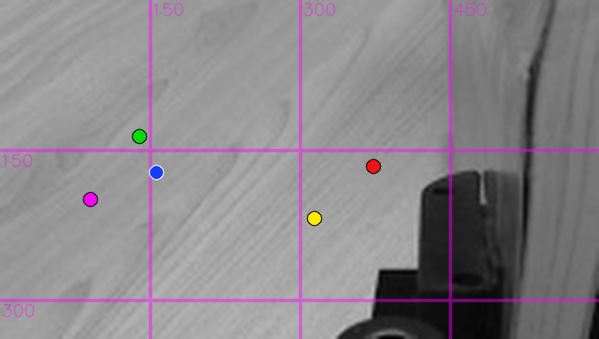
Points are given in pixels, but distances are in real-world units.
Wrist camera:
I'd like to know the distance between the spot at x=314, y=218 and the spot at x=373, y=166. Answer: 3.6cm.
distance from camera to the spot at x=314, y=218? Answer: 29.9cm.
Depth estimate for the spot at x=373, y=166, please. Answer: 31.2cm.
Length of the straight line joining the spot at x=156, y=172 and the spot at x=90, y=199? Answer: 2.9cm.
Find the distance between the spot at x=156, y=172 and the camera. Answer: 32.8cm.
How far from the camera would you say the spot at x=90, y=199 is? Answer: 32.4cm.
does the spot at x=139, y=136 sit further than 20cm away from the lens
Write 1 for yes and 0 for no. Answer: 1
